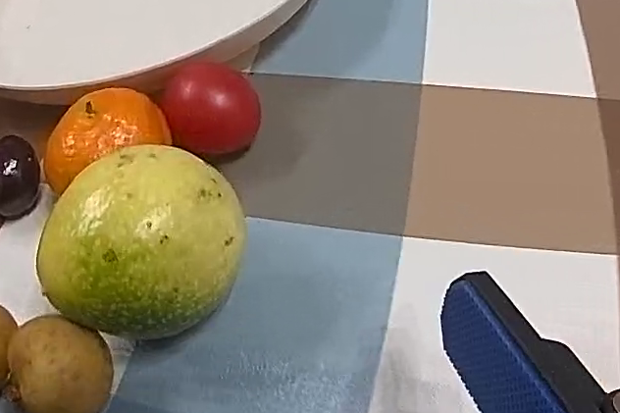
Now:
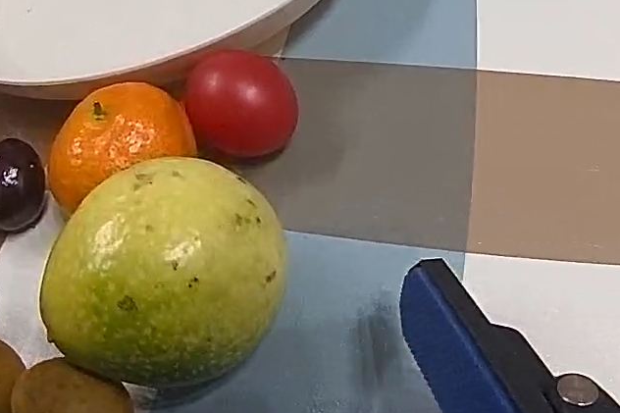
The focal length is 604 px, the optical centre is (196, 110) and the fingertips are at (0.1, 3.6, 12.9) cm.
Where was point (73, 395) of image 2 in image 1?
[59, 346]
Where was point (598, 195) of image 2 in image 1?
[528, 191]
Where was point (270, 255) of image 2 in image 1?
[228, 223]
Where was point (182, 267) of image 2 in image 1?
[156, 227]
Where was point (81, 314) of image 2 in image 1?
[72, 266]
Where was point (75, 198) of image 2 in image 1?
[67, 179]
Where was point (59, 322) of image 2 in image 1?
[53, 274]
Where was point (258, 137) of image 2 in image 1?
[225, 137]
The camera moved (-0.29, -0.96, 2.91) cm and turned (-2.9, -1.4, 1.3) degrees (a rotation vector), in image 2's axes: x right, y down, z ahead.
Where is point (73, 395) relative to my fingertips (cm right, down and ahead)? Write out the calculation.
In image 1: (59, 346)
Lens distortion: too large to triangulate
Depth ≈ 12.2 cm
Right of the camera ≈ -2.8 cm
Down from the camera ≈ 6.4 cm
Offset = (right, down, depth) − fingertips = (-2.8, 6.4, 12.2) − (0.1, 3.6, 12.9) = (-2.9, 2.8, -0.7) cm
Would closing now pinch that exact spot? no
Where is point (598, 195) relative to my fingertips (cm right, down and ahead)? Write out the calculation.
In image 1: (528, 191)
Lens distortion: too large to triangulate
Depth ≈ 14.4 cm
Right of the camera ≈ 11.6 cm
Down from the camera ≈ 2.5 cm
Offset = (right, down, depth) − fingertips = (11.6, 2.5, 14.4) − (0.1, 3.6, 12.9) = (11.5, -1.1, 1.5) cm
Would closing now pinch that exact spot? no
